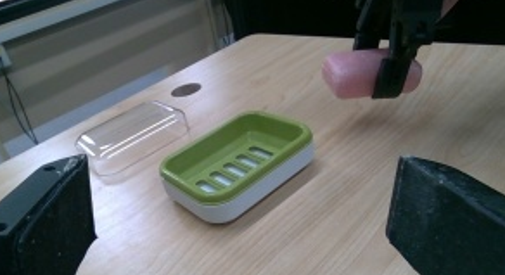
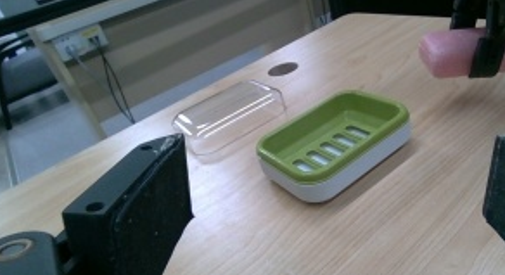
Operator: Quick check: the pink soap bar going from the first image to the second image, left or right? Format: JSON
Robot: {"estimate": "right"}
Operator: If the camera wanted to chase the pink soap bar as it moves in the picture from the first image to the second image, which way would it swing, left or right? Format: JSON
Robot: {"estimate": "right"}
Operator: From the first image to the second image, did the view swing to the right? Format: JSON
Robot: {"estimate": "no"}
